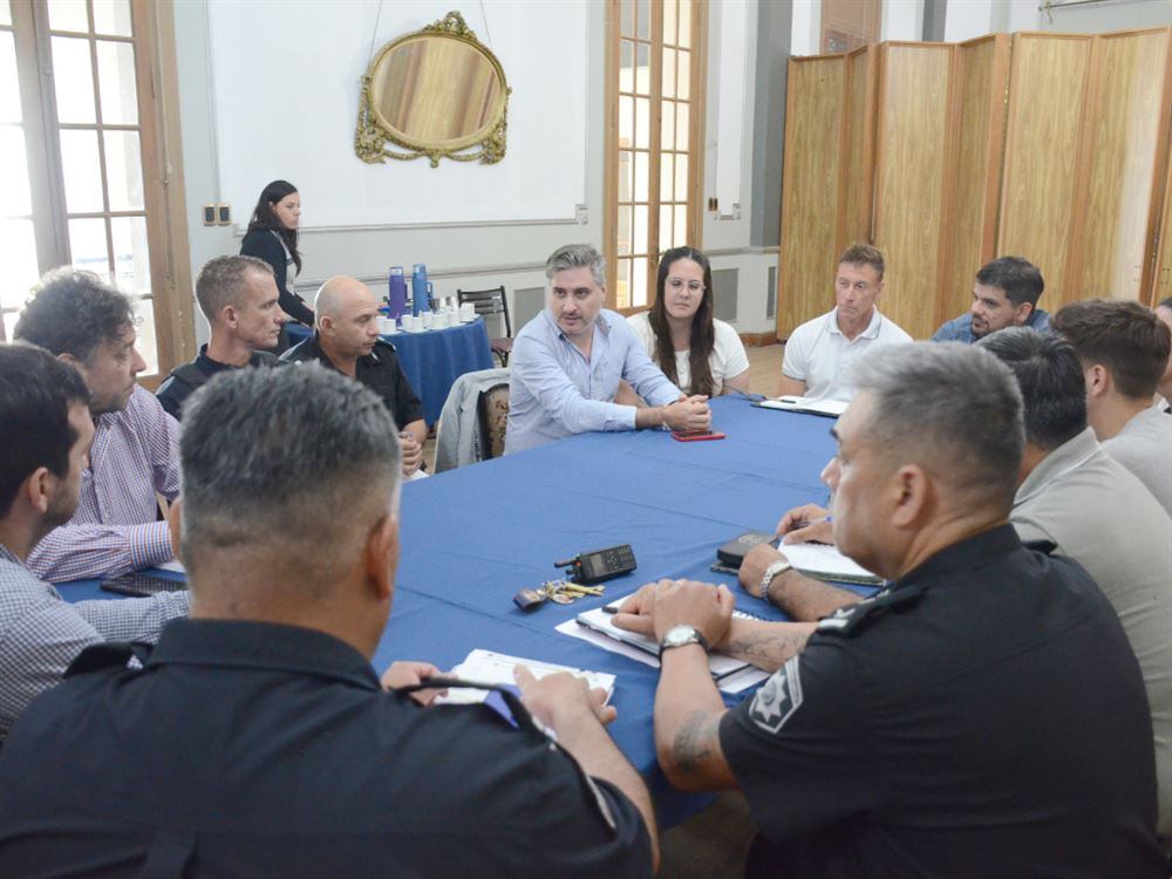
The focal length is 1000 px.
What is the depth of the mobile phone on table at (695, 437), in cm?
316.2
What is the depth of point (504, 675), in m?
1.511
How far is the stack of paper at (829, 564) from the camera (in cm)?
198.1
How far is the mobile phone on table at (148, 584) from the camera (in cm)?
190.1
